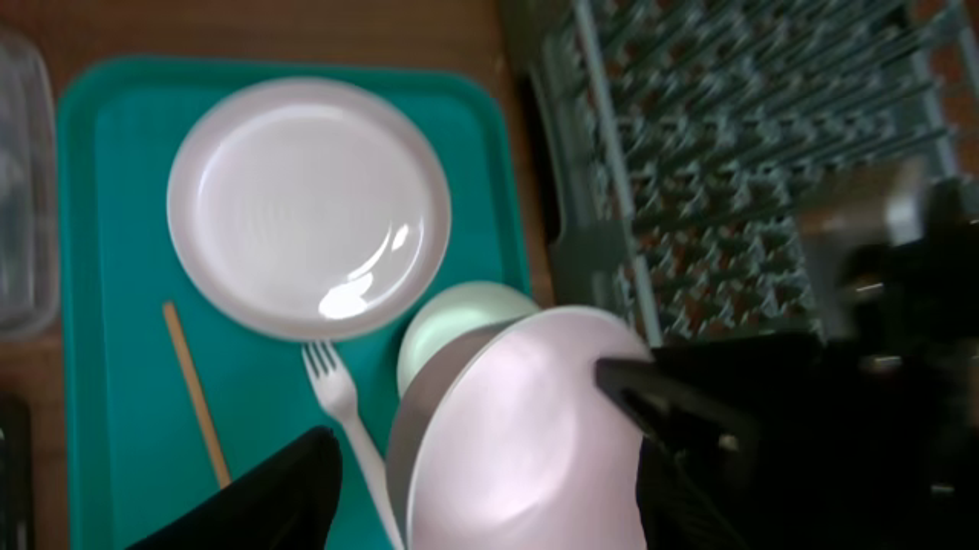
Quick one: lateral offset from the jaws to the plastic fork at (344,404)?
101 mm left.
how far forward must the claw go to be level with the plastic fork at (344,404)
198 mm.
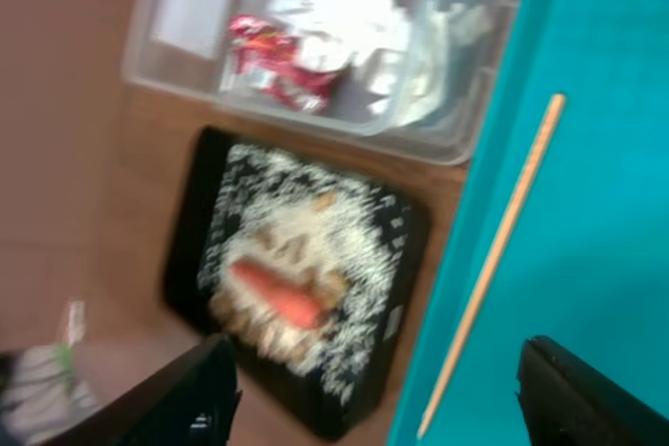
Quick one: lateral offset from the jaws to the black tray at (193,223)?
195 mm left.
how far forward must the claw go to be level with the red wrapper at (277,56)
336 mm.
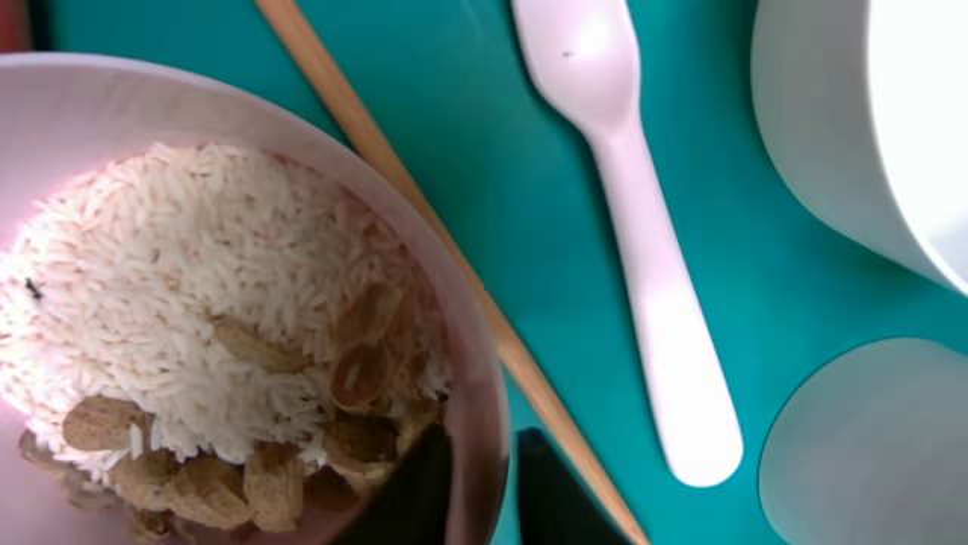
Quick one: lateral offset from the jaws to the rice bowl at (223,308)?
52 mm left.
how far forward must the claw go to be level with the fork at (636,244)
44 mm.
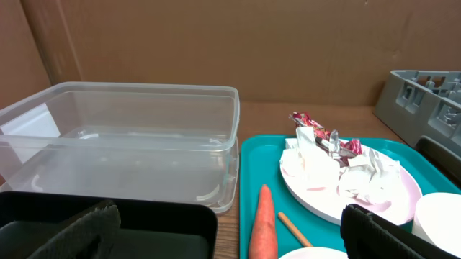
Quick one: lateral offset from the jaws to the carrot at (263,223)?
36 mm right.
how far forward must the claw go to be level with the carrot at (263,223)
116 mm.
